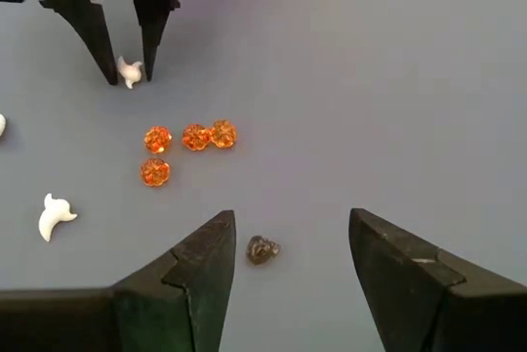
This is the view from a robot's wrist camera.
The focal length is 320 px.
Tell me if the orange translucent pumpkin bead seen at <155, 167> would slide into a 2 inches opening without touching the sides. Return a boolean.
true
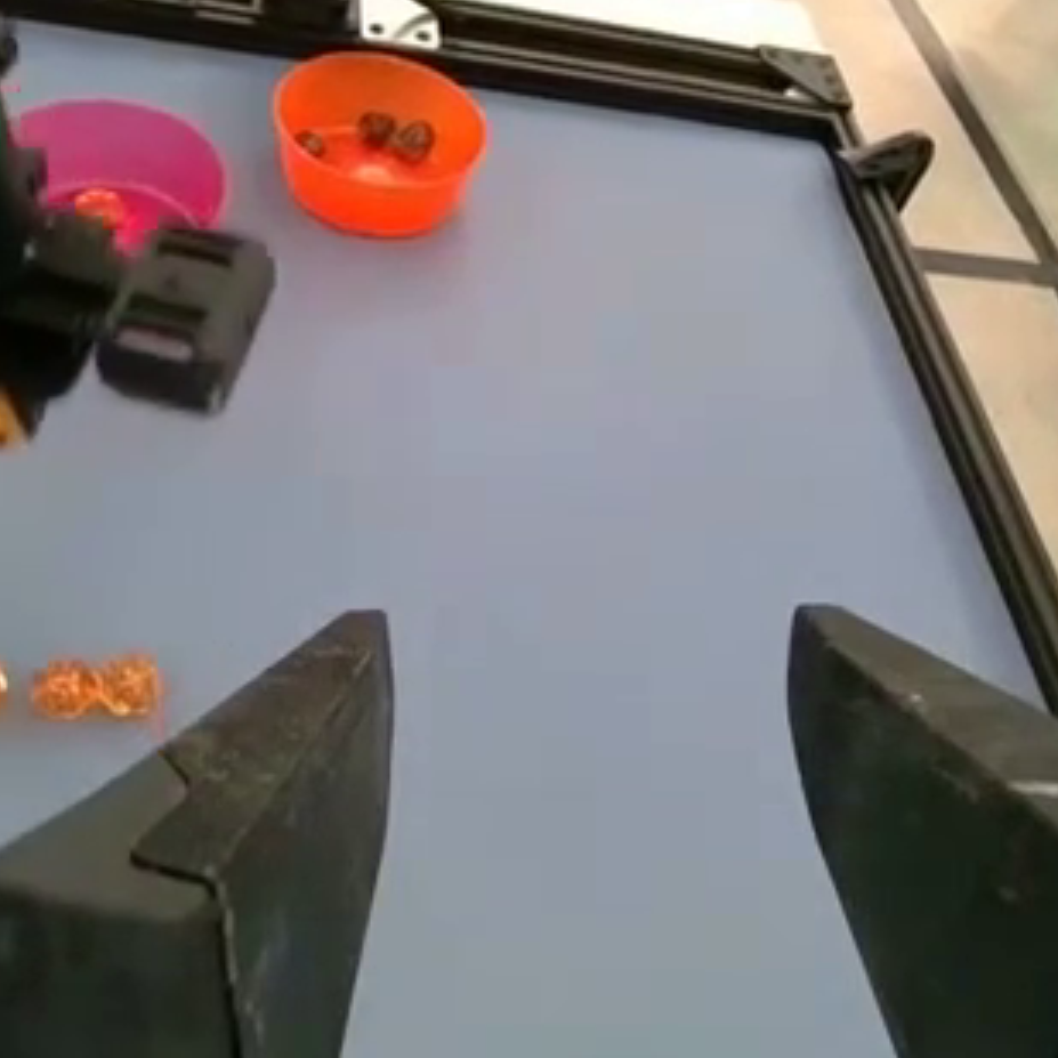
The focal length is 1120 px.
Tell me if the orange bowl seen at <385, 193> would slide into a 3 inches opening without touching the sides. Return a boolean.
false
